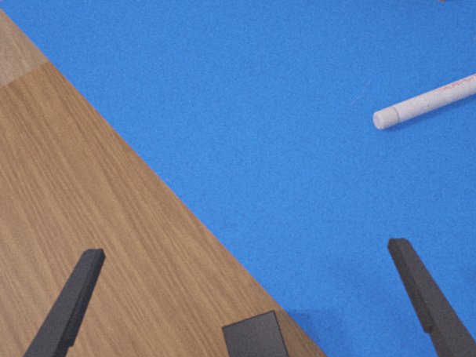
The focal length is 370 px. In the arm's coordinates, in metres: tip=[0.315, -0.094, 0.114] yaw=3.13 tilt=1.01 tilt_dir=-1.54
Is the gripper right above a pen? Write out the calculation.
Pen: at (437, 97)
Where the gripper would land if lowered straight down: (254, 267)
Gap right in the image ≈ 0.099 m
Gap up in the image ≈ 0.081 m
Image right, in the arm's axes = (cos(yaw), sin(yaw)) = (cos(3.13), sin(3.13)) = (-1.000, 0.012)
Image up, in the arm's axes = (-sin(yaw), cos(yaw)) = (-0.012, -1.000)
Move = gap right × image right + gap up × image up = 0.099 × (-1.000, 0.012) + 0.081 × (-0.012, -1.000) = (-0.100, -0.080) m
Goal = tip + move = (0.315, -0.094) + (-0.100, -0.080) = (0.215, -0.174) m
Distance to move = √((-0.100)² + (-0.080)²) = 0.128 m
Lined up (within 0.02 m)? 0.128 ≥ 0.02, so no
